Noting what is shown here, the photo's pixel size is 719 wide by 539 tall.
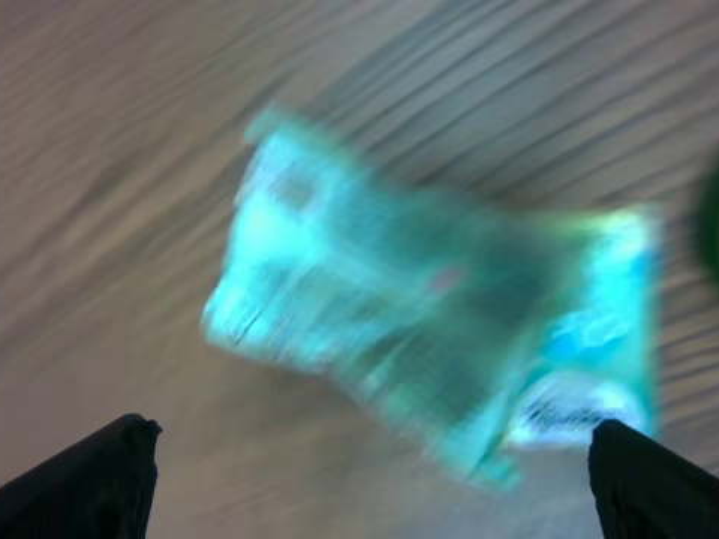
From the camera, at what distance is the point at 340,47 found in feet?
0.55

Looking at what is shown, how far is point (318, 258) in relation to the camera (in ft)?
0.50

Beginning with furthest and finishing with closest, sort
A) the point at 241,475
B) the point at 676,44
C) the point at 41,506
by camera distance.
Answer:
the point at 241,475
the point at 676,44
the point at 41,506

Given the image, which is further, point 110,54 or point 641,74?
point 110,54

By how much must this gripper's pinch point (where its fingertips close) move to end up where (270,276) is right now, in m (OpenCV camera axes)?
(-0.032, -0.032, 0.060)

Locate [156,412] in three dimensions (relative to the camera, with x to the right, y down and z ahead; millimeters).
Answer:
(-86, 61, 209)

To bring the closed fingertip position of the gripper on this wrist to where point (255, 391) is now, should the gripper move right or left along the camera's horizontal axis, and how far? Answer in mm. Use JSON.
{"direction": "left", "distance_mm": 46}

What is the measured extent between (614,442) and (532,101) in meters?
0.12

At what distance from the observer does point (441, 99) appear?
0.544ft

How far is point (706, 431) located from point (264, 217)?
0.17 meters

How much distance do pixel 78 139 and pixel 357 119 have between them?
0.11m

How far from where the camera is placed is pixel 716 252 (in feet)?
0.51

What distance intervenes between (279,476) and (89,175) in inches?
5.66

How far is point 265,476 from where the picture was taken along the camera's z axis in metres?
0.20

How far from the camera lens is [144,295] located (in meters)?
0.20

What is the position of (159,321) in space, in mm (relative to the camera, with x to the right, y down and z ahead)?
(-81, 21, 201)

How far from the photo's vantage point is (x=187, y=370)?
0.666ft

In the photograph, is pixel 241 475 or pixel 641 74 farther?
pixel 241 475

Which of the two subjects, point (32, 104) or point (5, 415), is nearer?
point (32, 104)

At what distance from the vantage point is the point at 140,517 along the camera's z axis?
0.09 metres

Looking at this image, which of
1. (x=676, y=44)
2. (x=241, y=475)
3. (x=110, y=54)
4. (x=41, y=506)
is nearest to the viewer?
(x=41, y=506)

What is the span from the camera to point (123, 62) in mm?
185

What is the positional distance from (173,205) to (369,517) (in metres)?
0.15

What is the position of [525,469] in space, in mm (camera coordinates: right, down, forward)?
(64, 77, 184)

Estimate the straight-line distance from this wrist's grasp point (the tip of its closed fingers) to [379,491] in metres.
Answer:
0.12

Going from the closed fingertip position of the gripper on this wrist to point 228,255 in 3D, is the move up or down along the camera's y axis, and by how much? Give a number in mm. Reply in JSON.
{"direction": "up", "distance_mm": 40}
